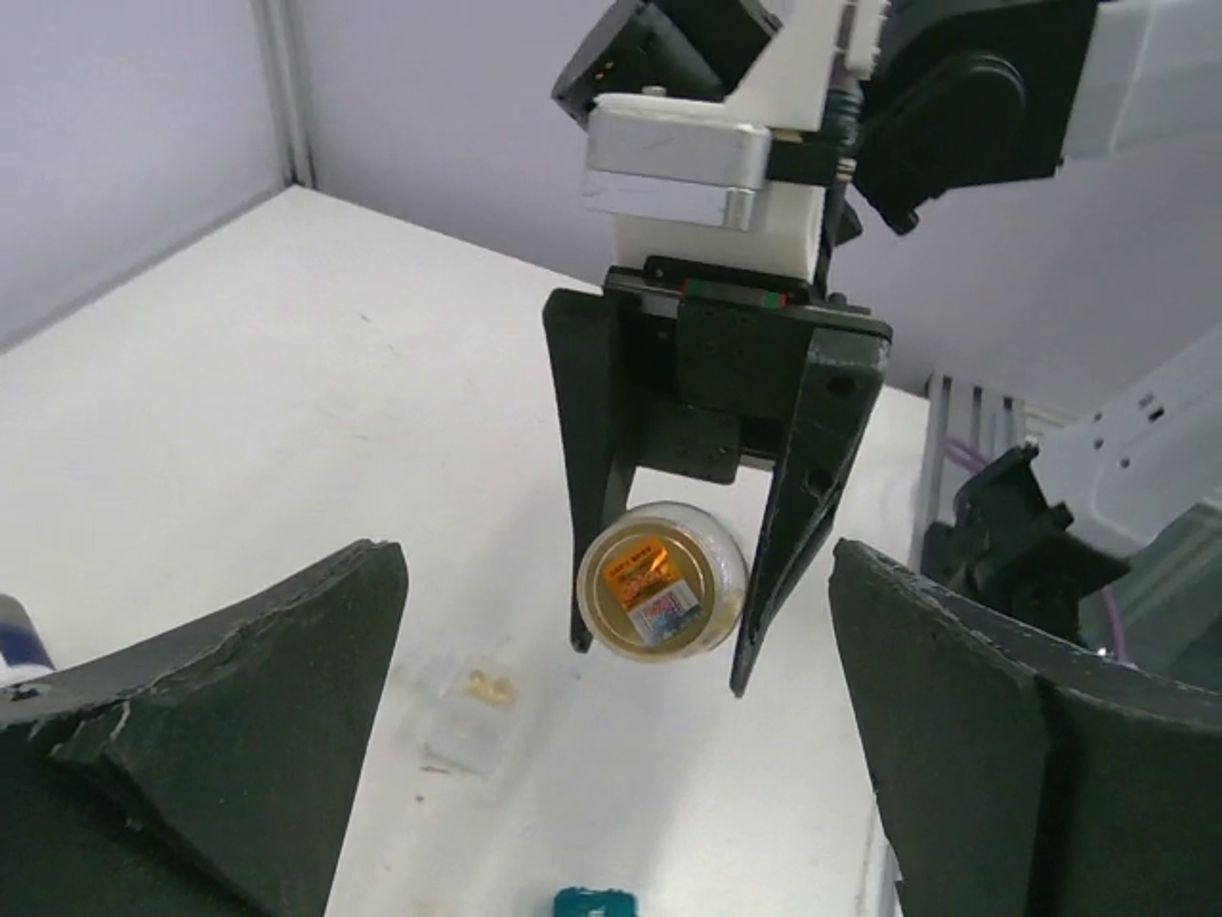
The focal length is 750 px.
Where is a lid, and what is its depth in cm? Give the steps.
Position in the image: (659, 579)
Edges: (598, 539), (695, 636)
Apparent size = √((695 - 598)² + (636 - 539)²) = 137 px
Actual size ≈ 3.7 cm
Distance from the camera = focal length × actual size / apparent size = 750 × 3.7 / 137 = 20.3 cm
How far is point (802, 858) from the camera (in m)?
0.399
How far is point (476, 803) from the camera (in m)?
0.397
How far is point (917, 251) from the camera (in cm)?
66.7
